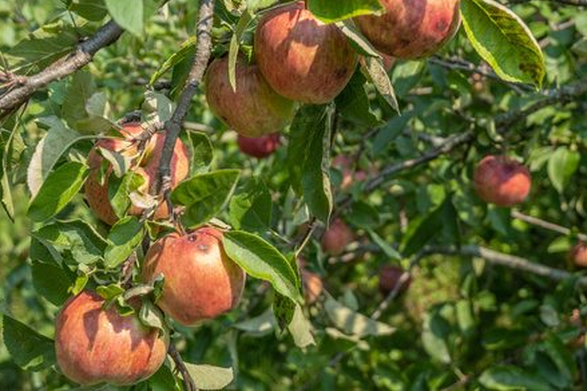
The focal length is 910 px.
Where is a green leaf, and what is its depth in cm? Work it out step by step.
Pixel: (318, 170)
Edges: (317, 217), (328, 103)
Span in pixels = √((328 - 317)² + (217 - 103)²) = 115 px
Physical span ≈ 8.0 cm
Distance = focal length · physical span / span in pixels = 910 · 8.0 / 115 = 63.3 cm
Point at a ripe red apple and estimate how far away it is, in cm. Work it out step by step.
Pixel: (106, 343)
Edges: (56, 326), (162, 362)
Span in pixels = √((162 - 56)² + (362 - 326)²) = 112 px
Physical span ≈ 7.4 cm
Distance = focal length · physical span / span in pixels = 910 · 7.4 / 112 = 60.1 cm
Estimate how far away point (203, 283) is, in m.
0.602
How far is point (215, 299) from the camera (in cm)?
61.3
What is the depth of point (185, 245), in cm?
60.0
